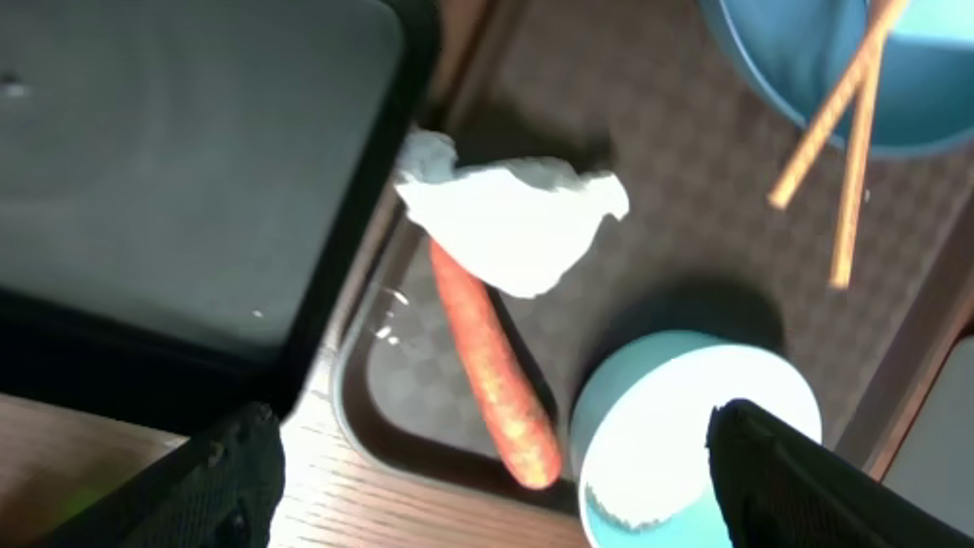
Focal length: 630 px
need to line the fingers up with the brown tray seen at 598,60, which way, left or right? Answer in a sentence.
Relative to the end effector, the brown tray seen at 598,60 falls on the right.
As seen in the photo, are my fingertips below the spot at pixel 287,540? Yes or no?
No.
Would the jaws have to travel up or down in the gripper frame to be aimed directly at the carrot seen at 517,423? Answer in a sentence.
To aim directly at the carrot seen at 517,423, the end effector must shift, in its own frame, down.
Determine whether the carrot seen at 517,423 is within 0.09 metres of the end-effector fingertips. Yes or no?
No.
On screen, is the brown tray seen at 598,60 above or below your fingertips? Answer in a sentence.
In the shot, the brown tray seen at 598,60 is above the fingertips.
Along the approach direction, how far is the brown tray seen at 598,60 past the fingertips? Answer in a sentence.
Depth-wise, along the approach, the brown tray seen at 598,60 lies in front of the fingers by 207 millimetres.
